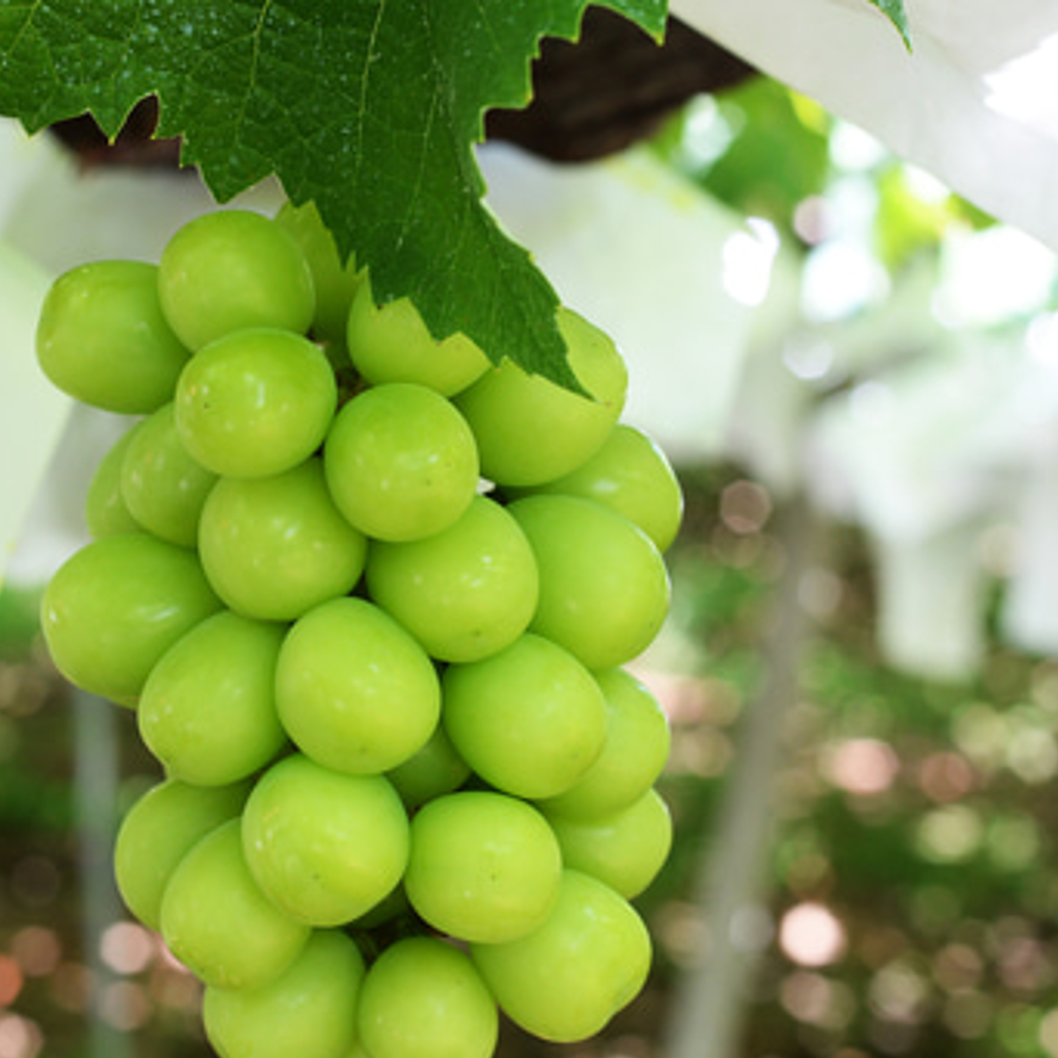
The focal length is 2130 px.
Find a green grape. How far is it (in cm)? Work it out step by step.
Position in the image: (357, 688)
Edge pixels: (310, 610), (400, 762)
Size in pixels = √((400 - 310)² + (762 - 610)²) = 177 px
Real size ≈ 3.4 cm
Distance from the camera = focal length × real size / size in pixels = 2130 × 3.4 / 177 = 40.9 cm
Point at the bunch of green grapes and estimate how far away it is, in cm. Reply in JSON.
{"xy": [363, 663], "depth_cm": 41.1}
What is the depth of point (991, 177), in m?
0.464
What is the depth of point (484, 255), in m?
0.410
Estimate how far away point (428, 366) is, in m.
0.423
